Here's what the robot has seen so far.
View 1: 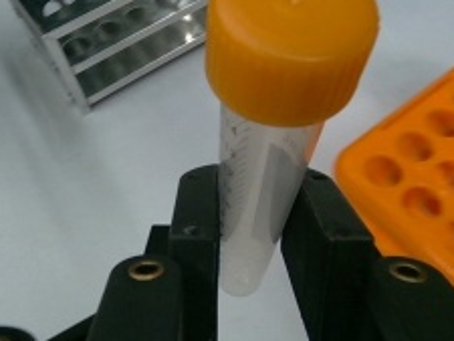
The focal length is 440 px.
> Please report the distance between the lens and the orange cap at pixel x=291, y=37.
About 1.7 inches
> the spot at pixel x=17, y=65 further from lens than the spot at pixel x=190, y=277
Yes
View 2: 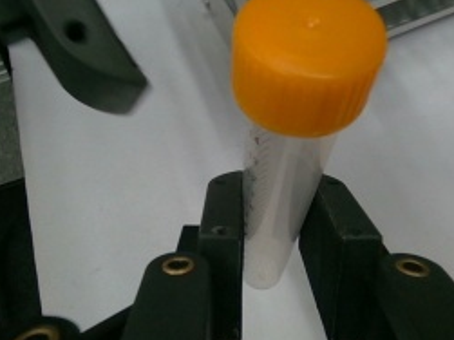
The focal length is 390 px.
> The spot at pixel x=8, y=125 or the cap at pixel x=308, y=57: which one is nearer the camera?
The cap at pixel x=308, y=57
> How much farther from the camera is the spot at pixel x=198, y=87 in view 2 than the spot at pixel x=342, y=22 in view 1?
8.3 inches
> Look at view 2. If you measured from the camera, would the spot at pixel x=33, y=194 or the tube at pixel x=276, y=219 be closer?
The tube at pixel x=276, y=219
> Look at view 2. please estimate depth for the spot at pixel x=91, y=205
About 8.9 inches
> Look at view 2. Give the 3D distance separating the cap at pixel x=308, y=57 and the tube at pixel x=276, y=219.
About 1.8 inches
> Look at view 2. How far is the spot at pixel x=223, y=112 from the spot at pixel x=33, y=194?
About 4.9 inches
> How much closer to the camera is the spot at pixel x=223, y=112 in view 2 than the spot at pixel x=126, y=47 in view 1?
1.5 inches
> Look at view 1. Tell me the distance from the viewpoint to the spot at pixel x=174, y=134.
About 11.4 inches
